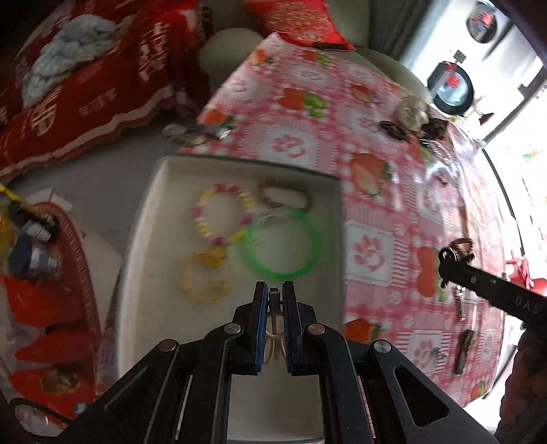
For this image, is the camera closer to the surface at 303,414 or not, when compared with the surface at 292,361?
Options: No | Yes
No
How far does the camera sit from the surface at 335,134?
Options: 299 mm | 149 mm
299 mm
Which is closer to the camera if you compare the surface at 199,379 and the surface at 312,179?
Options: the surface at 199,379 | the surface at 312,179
the surface at 199,379
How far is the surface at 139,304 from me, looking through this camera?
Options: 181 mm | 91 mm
181 mm
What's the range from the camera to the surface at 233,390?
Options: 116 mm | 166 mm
166 mm
